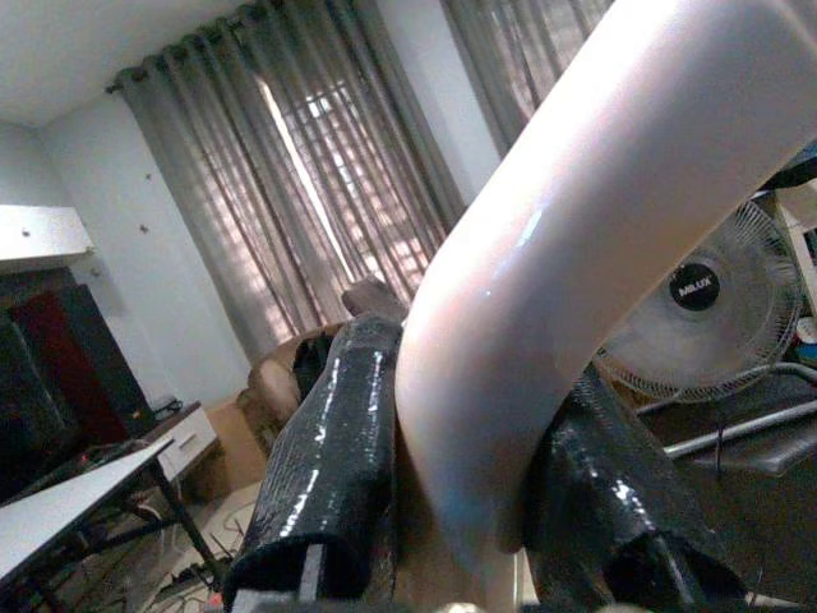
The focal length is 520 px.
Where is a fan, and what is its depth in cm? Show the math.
Location: (697, 318)
Endpoints: (649, 393), (789, 249)
Size in the image = √((789 − 649)² + (393 − 249)²) = 201 px
Actual size ≈ 38.9 cm
Distance from the camera = focal length × actual size ÷ size in the image = 520 × 38.9 ÷ 201 = 100.6 cm
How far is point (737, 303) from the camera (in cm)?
99.9
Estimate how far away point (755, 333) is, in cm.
100.3
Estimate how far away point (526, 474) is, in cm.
6.6
